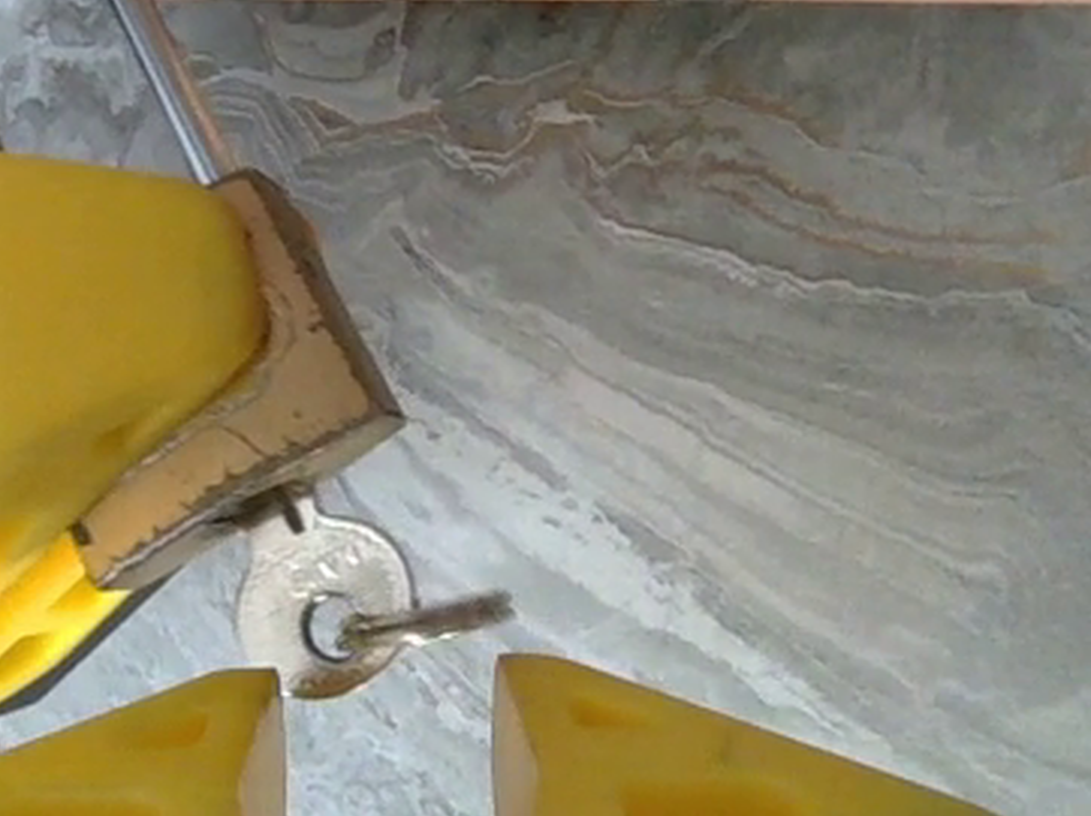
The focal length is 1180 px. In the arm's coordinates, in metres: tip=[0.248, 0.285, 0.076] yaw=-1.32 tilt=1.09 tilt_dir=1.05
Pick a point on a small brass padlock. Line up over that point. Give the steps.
Small brass padlock: at (278, 404)
Going straight down, the gripper lands at: (834, 664)
Gap right in the picture ≈ -0.003 m
Gap up in the picture ≈ 0.025 m
Picture right, in the arm's axes = (cos(yaw), sin(yaw)) = (cos(-1.32), sin(-1.32)) = (0.248, -0.969)
Picture up, in the arm's axes = (-sin(yaw), cos(yaw)) = (0.969, 0.248)
Move = gap right · picture right + gap up · picture up = -0.003 · (0.248, -0.969) + 0.025 · (0.969, 0.248) = (0.023, 0.009) m
Target = tip + move = (0.248, 0.285) + (0.023, 0.009) = (0.271, 0.294) m
Distance to move = √(0.023² + 0.009²) = 0.025 m
Lined up before moving (within 0.02 m)? 0.025 ≥ 0.02, so no
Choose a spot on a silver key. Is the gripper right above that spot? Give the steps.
Silver key: at (317, 591)
Going straight down, the gripper lands at: (834, 664)
Gap right in the picture ≈ -0.012 m
Gap up in the picture ≈ 0.010 m
Picture right, in the arm's axes = (cos(yaw), sin(yaw)) = (cos(-1.32), sin(-1.32)) = (0.248, -0.969)
Picture up, in the arm's axes = (-sin(yaw), cos(yaw)) = (0.969, 0.248)
Move = gap right · picture right + gap up · picture up = -0.012 · (0.248, -0.969) + 0.010 · (0.969, 0.248) = (0.007, 0.014) m
Target = tip + move = (0.248, 0.285) + (0.007, 0.014) = (0.255, 0.299) m
Distance to move = √(0.007² + 0.014²) = 0.016 m
Lined up (within 0.02 m)? 0.016 < 0.02, so yes
